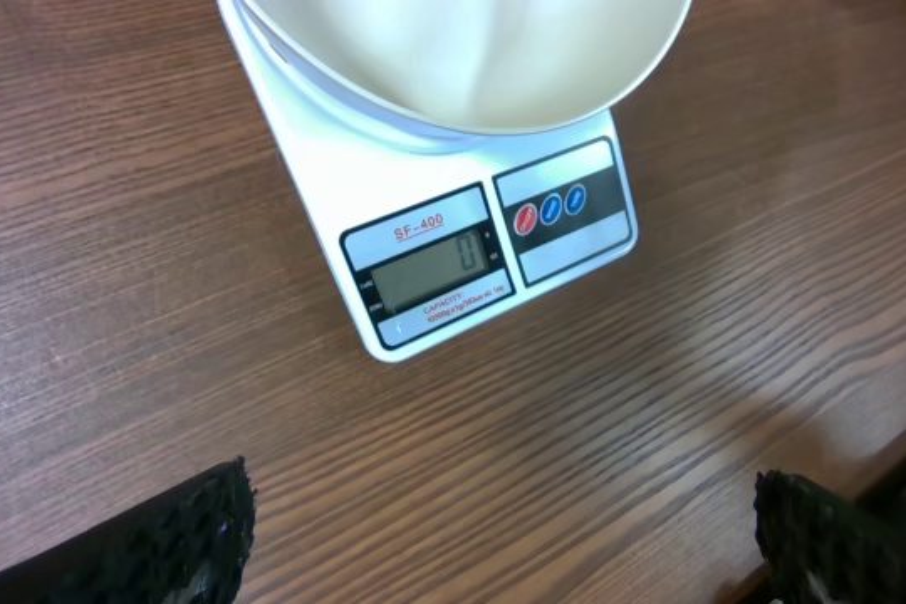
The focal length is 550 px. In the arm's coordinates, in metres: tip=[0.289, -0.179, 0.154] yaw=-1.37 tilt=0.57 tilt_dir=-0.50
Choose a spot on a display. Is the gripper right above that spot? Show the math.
Display: at (447, 262)
Going straight down, the gripper lands at: (375, 365)
Gap right in the image ≈ 0.029 m
Gap up in the image ≈ 0.047 m
Image right, in the arm's axes = (cos(yaw), sin(yaw)) = (cos(-1.37), sin(-1.37)) = (0.199, -0.980)
Image up, in the arm's axes = (-sin(yaw), cos(yaw)) = (0.980, 0.199)
Move = gap right × image right + gap up × image up = 0.029 × (0.199, -0.980) + 0.047 × (0.980, 0.199) = (0.052, -0.019) m
Target = tip + move = (0.289, -0.179) + (0.052, -0.019) = (0.341, -0.198) m
Distance to move = √(0.052² + (-0.019)²) = 0.055 m
Lined up (within 0.02 m)? 0.055 ≥ 0.02, so no
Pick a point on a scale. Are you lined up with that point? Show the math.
Scale: at (462, 223)
Going straight down, the gripper lands at: (375, 365)
Gap right in the image ≈ 0.035 m
Gap up in the image ≈ 0.064 m
Image right, in the arm's axes = (cos(yaw), sin(yaw)) = (cos(-1.37), sin(-1.37)) = (0.199, -0.980)
Image up, in the arm's axes = (-sin(yaw), cos(yaw)) = (0.980, 0.199)
Move = gap right × image right + gap up × image up = 0.035 × (0.199, -0.980) + 0.064 × (0.980, 0.199) = (0.070, -0.022) m
Target = tip + move = (0.289, -0.179) + (0.070, -0.022) = (0.359, -0.201) m
Distance to move = √(0.070² + (-0.022)²) = 0.073 m
Lined up (within 0.02 m)? 0.073 ≥ 0.02, so no
